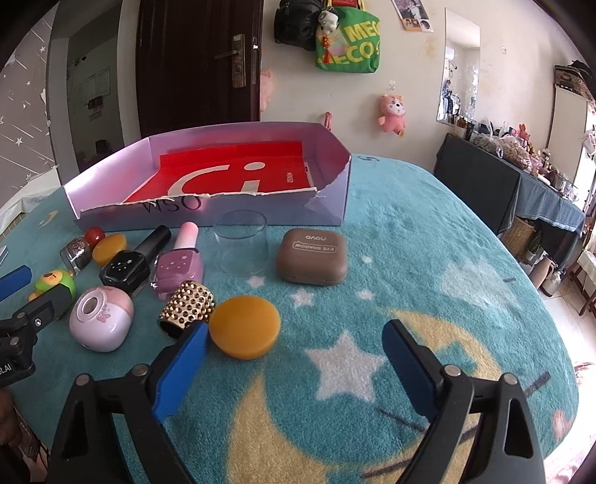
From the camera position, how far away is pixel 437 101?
1.032 meters

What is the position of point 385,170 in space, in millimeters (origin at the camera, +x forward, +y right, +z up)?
(369, 151, 124)

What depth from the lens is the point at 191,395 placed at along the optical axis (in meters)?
0.087

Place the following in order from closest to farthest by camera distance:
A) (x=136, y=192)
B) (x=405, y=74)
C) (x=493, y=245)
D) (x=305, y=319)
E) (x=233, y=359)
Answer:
1. (x=233, y=359)
2. (x=305, y=319)
3. (x=493, y=245)
4. (x=136, y=192)
5. (x=405, y=74)

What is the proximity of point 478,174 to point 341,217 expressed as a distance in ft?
3.772

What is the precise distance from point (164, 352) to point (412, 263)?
0.590 feet

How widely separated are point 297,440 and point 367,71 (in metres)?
1.298

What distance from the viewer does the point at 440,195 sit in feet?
1.006

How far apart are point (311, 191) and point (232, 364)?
0.134 metres

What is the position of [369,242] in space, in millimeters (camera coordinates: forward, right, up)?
(195, 61, 0)

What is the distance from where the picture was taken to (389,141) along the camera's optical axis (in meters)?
1.212

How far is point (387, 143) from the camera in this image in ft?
4.002

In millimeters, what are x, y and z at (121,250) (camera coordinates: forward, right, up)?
(147, -141, -4)

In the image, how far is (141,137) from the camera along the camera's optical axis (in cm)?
109.1

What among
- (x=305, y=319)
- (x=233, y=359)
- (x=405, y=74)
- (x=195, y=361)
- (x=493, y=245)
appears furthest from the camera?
(x=405, y=74)

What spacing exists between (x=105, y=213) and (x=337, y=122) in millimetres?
1247

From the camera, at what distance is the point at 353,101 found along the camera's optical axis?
1087 mm

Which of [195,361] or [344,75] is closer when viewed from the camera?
[195,361]

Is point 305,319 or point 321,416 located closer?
point 321,416

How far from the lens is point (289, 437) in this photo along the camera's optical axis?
0.076 meters

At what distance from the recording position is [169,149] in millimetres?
346

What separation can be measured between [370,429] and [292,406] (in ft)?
0.128

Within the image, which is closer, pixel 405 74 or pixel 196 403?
pixel 196 403
